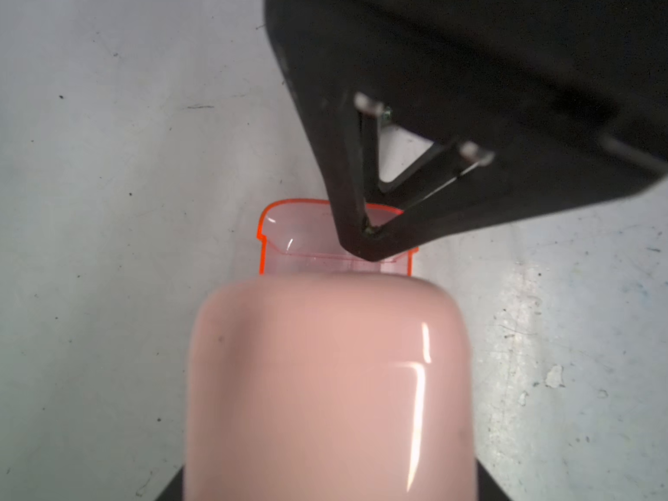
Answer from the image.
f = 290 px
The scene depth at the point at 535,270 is 12.7 cm.
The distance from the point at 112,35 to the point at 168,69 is 3.8 cm.
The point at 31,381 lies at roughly 12.0 cm from the camera.
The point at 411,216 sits 8.2 cm from the camera.
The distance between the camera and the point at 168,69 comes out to 14.3 cm.
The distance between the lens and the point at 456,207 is 6.9 cm.
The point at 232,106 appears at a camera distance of 13.9 cm.
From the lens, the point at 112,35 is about 14.7 cm away.
